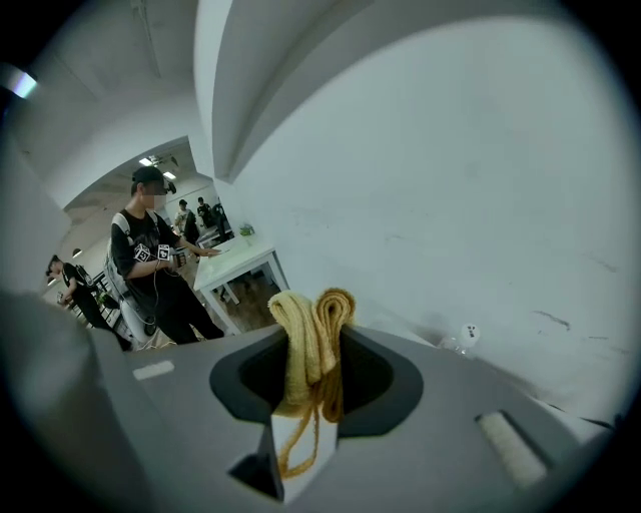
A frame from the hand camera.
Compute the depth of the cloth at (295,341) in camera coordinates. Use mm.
89 millimeters
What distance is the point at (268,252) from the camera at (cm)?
108.1 centimeters
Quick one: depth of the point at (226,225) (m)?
2.162 meters
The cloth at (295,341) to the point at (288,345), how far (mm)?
6 millimeters
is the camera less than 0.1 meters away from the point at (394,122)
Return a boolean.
False
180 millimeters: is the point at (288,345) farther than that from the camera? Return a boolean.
False
